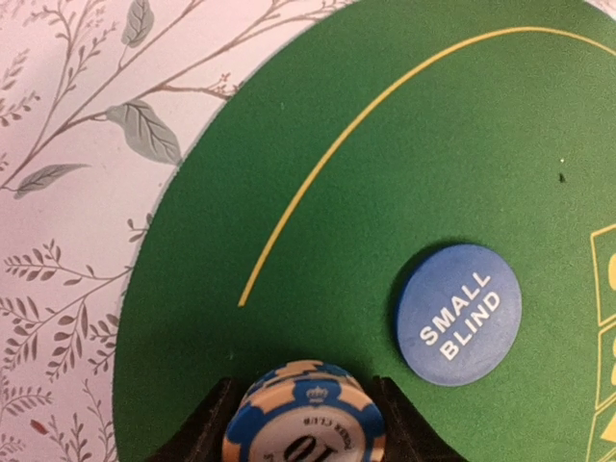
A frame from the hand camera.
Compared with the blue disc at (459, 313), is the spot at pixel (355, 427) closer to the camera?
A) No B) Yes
B) Yes

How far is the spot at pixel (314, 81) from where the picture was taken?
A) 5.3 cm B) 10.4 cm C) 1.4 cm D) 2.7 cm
B) 10.4 cm

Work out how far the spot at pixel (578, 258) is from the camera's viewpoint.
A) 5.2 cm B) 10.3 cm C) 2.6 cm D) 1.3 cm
B) 10.3 cm

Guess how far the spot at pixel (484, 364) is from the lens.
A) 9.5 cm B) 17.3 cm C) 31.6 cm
A) 9.5 cm

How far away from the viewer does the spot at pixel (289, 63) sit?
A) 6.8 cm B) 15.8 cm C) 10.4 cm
C) 10.4 cm

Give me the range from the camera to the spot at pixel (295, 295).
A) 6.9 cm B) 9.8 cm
B) 9.8 cm

